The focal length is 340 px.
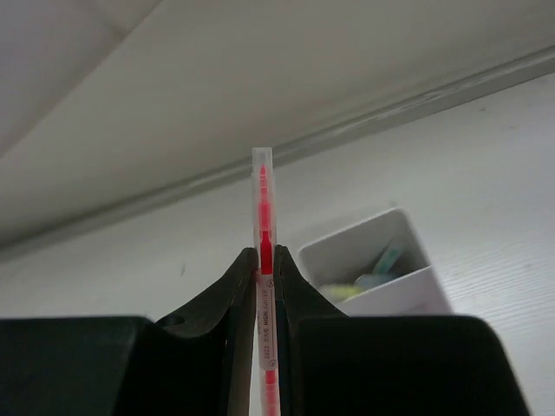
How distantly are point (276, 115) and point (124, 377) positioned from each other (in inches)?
18.76

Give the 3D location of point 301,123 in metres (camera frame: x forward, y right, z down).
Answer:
(0.506, 0.032, -0.128)

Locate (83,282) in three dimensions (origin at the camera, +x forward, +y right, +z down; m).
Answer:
(0.524, -0.302, 0.110)

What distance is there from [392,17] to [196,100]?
251mm

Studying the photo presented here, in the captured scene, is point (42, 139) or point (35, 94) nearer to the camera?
point (35, 94)

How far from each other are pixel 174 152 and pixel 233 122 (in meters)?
0.105

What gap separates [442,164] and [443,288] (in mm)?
160

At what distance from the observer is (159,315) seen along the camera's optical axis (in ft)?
1.479

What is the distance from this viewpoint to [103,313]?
48.3 centimetres

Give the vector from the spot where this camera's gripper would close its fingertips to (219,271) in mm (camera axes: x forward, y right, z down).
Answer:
(305, -73, 62)

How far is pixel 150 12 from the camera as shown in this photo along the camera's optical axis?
335 mm

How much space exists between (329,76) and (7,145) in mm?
431

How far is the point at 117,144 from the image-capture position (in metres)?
0.478

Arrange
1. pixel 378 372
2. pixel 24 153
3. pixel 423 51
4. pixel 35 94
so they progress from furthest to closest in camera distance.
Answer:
pixel 24 153
pixel 423 51
pixel 35 94
pixel 378 372

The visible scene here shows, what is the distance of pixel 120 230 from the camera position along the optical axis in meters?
0.553

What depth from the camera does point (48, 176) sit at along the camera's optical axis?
0.510 meters

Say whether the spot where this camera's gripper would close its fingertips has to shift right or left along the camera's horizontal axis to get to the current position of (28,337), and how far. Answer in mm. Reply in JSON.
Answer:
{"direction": "left", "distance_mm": 19}

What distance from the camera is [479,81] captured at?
1.545 ft

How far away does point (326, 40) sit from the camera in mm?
393

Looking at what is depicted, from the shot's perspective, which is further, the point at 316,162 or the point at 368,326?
the point at 316,162

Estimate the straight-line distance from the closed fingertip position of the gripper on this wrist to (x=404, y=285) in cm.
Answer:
16.5

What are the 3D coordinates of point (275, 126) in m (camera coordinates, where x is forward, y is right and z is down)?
(0.502, -0.006, -0.124)

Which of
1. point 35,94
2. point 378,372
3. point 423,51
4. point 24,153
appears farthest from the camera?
point 24,153

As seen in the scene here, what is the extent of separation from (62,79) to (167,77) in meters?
0.115

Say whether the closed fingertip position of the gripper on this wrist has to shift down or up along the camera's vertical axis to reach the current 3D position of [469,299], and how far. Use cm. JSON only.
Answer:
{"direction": "down", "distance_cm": 7.1}

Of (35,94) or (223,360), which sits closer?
(223,360)

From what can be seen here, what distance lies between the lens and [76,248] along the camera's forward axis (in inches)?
22.33
